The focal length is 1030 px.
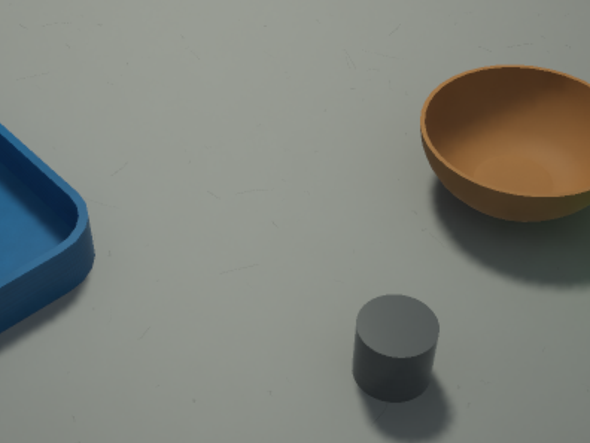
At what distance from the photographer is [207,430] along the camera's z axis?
0.57 metres

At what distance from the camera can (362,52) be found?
83.0 cm

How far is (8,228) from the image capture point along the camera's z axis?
679 millimetres

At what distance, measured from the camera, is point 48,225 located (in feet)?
2.24

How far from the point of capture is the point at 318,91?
0.79 m

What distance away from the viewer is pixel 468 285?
65.5cm

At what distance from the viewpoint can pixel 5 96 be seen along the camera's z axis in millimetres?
787

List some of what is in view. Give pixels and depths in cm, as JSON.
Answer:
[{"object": "cylinder", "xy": [394, 348], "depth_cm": 56.6}, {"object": "bowl", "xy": [525, 140], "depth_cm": 74.3}]

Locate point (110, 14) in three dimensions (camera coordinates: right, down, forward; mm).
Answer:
(-156, -176, 868)

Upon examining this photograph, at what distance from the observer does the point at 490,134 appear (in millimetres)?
743
